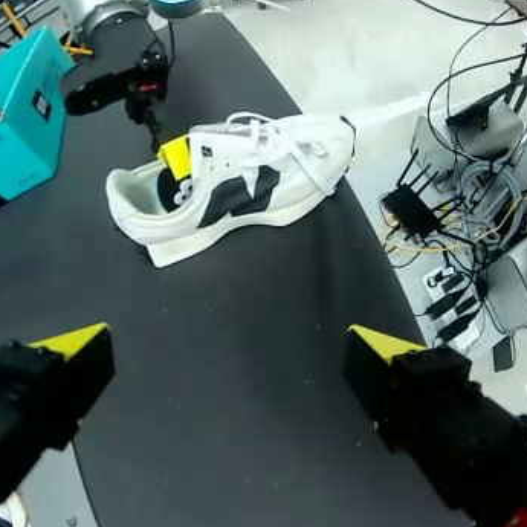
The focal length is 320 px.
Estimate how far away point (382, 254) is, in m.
0.32
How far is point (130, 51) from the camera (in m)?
0.27
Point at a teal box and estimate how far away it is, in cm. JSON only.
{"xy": [8, 115], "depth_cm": 40.0}
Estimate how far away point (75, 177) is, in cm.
49.8
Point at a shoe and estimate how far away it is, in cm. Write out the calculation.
Position in the image: (266, 171)
Opposite edges: (217, 124), (250, 223)
Apparent size = √((250 - 217)² + (223 - 124)²) = 104 px
True size ≈ 11.4 cm
Distance = focal length × true size / apparent size = 320 × 11.4 / 104 = 35.1 cm
